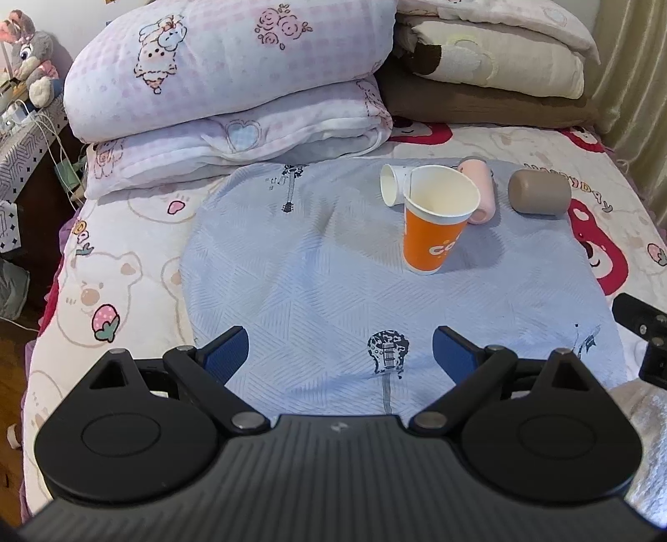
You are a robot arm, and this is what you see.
Query: The spot at pixel column 237, row 69 or the orange paper cup at pixel column 433, row 227, which one's closer?
Result: the orange paper cup at pixel column 433, row 227
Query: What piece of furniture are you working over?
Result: A bed
Query: I want to know how far the small white paper cup at pixel column 392, row 187 is from the camera.
Result: 503 mm
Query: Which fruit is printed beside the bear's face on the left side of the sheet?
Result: Strawberry
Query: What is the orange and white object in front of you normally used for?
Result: It is a paper cup, used for holding drinks.
